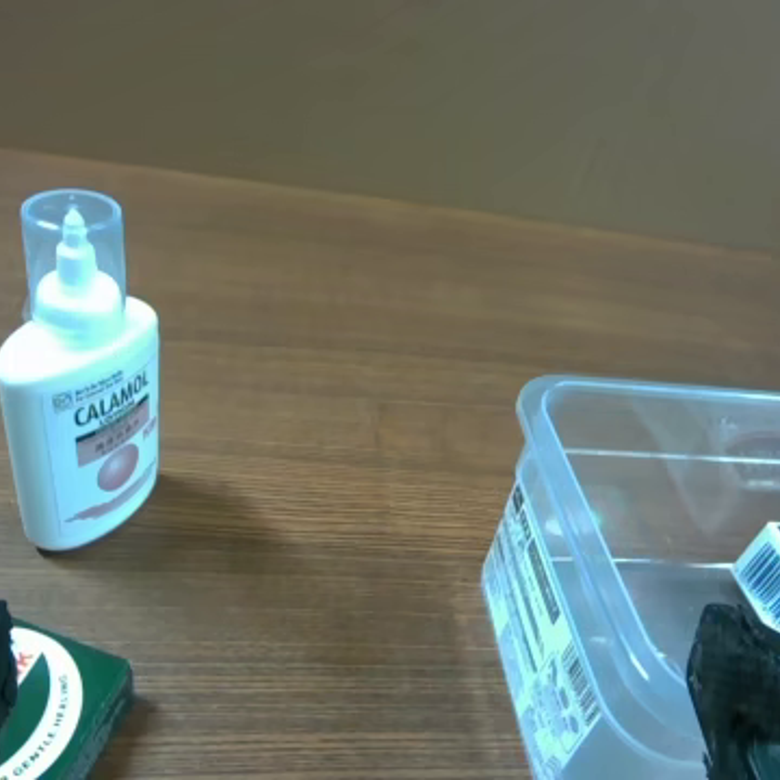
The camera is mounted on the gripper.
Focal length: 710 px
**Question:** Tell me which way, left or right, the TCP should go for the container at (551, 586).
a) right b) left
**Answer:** a

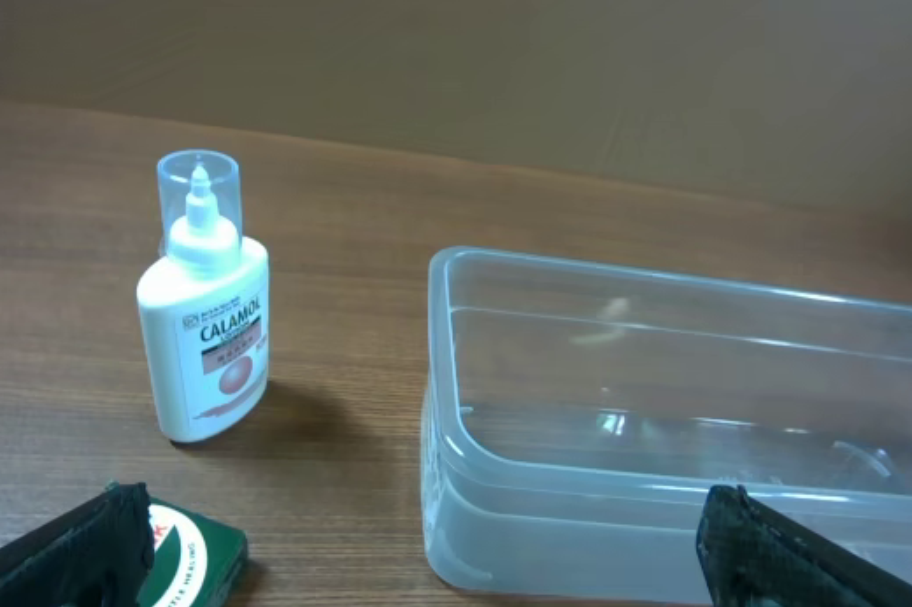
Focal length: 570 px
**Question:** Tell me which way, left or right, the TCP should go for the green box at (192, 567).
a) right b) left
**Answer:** b

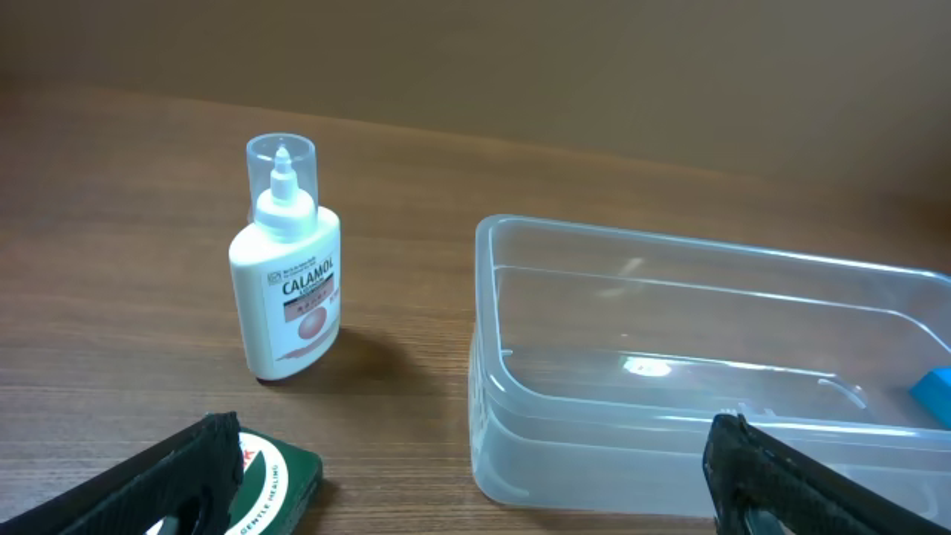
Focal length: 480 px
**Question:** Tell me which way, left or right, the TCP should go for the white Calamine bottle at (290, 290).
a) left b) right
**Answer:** a

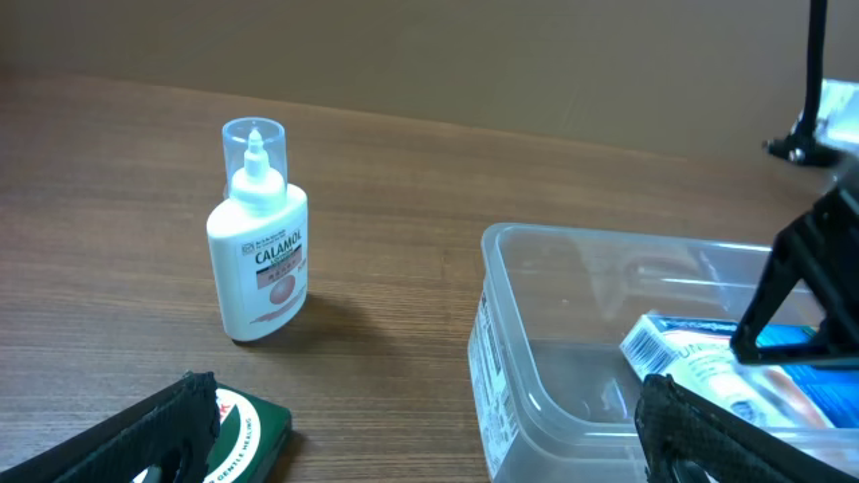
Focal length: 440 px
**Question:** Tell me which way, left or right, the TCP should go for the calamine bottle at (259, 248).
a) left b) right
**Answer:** a

